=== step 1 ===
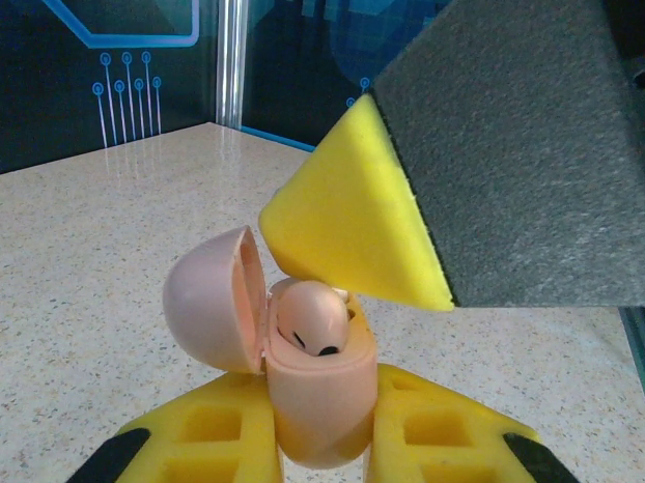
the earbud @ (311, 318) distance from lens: 68 millimeters
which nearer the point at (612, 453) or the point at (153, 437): the point at (153, 437)
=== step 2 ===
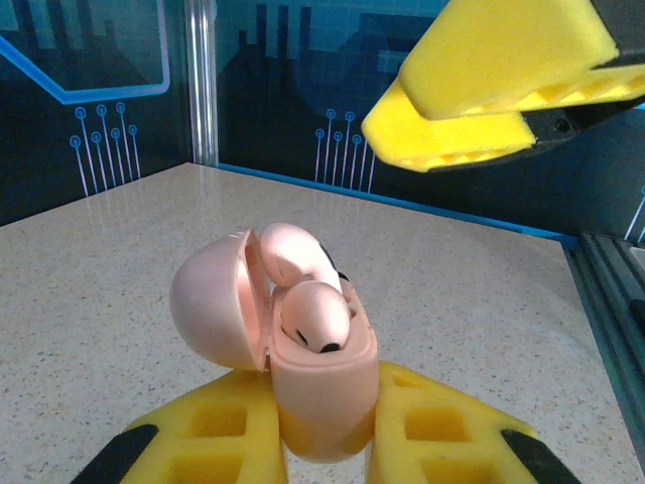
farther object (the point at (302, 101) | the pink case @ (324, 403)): the point at (302, 101)
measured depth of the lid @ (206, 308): 66 millimeters
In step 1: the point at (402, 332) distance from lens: 349 millimeters
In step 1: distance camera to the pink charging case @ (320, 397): 65 millimeters
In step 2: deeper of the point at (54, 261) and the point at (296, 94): the point at (296, 94)
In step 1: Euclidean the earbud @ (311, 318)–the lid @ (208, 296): 17 millimeters
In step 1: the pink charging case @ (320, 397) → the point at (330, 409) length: 3 millimeters
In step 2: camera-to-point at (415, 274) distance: 480 millimeters
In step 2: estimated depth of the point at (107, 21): 587 millimeters
